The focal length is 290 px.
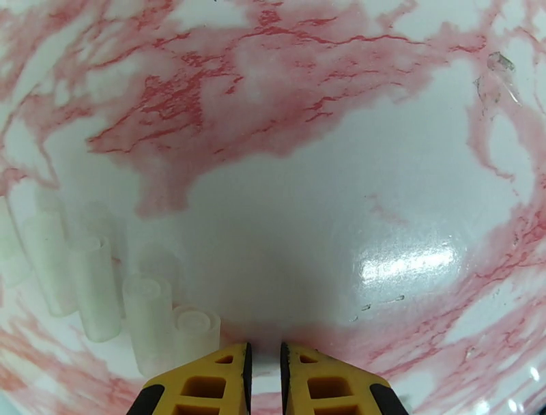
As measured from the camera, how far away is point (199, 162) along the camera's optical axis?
0.234 feet

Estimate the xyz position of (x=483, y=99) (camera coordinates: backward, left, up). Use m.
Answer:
(-0.060, -0.063, 0.032)

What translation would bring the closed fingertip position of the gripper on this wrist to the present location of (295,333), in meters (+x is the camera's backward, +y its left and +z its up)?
(0.003, -0.007, 0.009)

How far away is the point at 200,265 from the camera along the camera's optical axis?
0.265 feet

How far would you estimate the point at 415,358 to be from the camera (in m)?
0.091

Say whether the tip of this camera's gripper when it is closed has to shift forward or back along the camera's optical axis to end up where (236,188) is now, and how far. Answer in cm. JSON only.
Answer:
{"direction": "back", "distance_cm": 1.7}

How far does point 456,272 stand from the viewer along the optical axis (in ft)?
0.256

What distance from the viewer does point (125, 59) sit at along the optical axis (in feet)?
0.206

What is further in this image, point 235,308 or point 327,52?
point 235,308

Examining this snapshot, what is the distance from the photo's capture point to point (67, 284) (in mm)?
88

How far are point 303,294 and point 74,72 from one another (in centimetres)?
9.7

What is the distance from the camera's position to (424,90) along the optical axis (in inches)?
2.43

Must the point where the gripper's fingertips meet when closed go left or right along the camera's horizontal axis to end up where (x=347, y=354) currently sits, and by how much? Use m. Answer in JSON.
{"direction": "right", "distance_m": 0.026}

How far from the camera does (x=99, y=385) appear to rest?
0.111 metres

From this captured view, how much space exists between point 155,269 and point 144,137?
39 mm

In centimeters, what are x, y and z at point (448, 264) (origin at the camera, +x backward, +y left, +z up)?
(-7.7, -5.8, -1.7)

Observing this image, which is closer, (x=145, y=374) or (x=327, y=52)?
(x=327, y=52)

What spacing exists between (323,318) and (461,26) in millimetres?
100

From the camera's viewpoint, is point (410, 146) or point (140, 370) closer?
point (410, 146)

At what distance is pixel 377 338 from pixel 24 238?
14.0 cm

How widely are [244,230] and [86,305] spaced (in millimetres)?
72

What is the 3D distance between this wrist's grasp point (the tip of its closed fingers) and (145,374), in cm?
5.9

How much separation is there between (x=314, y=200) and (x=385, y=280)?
0.034 meters

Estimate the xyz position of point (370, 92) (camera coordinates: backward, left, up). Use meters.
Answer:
(-0.063, -0.025, 0.029)

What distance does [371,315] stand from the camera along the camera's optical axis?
0.275 ft
